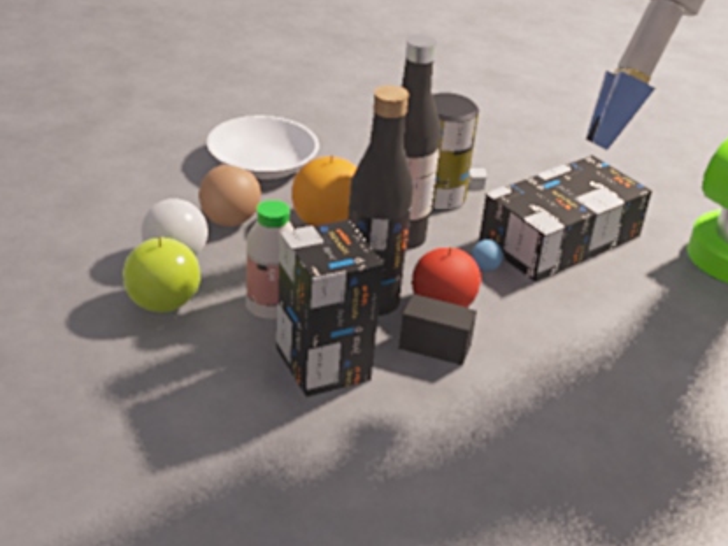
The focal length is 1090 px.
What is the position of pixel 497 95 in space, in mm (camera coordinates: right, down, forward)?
(185, -246, 1509)

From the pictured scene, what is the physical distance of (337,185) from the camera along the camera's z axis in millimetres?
1153

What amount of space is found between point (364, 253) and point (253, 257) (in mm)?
143

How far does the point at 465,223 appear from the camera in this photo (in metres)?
1.236

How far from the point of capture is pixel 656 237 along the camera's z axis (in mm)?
1242

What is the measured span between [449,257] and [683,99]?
2.136 feet

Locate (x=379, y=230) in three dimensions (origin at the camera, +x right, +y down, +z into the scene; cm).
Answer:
(1.5, -4.0, 102.4)

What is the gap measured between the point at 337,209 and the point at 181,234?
171 mm

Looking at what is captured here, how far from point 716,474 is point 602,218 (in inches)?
13.08

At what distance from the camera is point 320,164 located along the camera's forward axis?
1.169 metres

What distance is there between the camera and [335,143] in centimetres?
136.5

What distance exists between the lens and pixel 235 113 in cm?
140.9

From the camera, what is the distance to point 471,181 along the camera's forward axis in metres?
1.292

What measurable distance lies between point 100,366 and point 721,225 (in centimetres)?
67.2

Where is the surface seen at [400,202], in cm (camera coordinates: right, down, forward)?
(3.4, -6.5, 101.3)

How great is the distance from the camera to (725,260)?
1162mm

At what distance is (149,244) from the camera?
1041 millimetres
